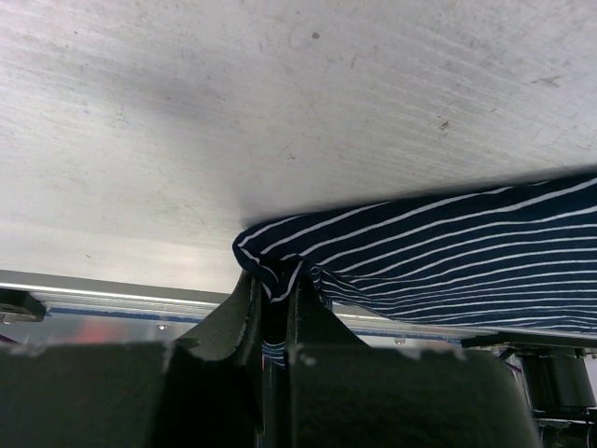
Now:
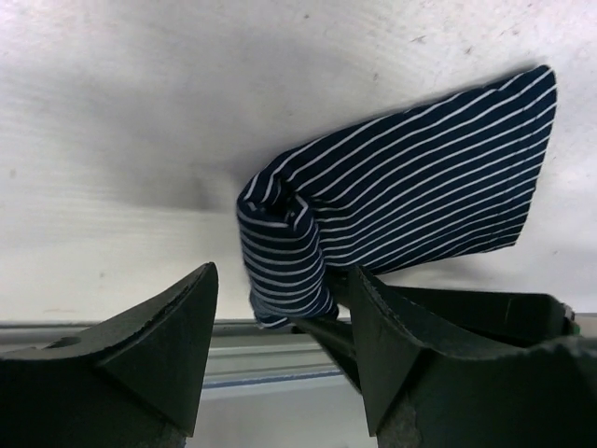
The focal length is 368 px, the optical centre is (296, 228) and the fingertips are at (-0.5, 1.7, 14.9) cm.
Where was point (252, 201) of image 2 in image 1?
[247, 249]
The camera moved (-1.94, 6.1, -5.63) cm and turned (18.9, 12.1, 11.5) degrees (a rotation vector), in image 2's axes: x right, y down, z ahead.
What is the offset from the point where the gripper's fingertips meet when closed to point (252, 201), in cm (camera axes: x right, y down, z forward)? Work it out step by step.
Match in image 1: (247, 249)
Lens distortion: small
With the camera's turn undone = (247, 249) rotated by (-18.9, -12.1, -11.5) degrees = (176, 402)
Parallax in y = 402 - 201 = 201 px
Pixels from centre = 402 - 228 = 174 px
Depth = (focal length * move down - pixels from centre * move ahead) / parallax = (368 * 6.1 - 174 * (-5.63)) / 201 = (2244.8 - (-979.62)) / 201 = 3224.42 / 201 = 16.0 cm
Right of the camera = (x - centre x) * depth / focal length = (252 - 296) * 16.0 / 368 = -1.9 cm
Down from the camera = (y - centre y) * depth / focal length = (201 - 228) * 16.0 / 368 = -1.2 cm
From the fingertips = (right, down, depth) - fingertips = (-1.9, -1.2, 16.0) - (-0.5, 1.7, 14.9) = (-1.4, -2.9, 1.1) cm
Between the fingers? no
